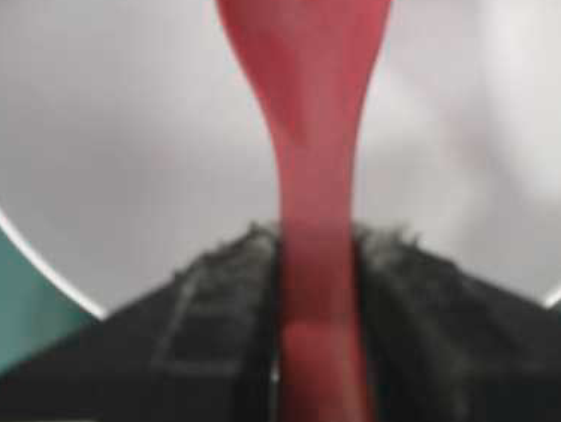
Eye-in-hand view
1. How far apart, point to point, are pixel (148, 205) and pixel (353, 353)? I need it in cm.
8.5 centimetres.
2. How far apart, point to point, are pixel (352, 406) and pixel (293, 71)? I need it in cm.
5.5 centimetres.
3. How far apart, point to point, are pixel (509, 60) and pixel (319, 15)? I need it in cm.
5.8 centimetres.
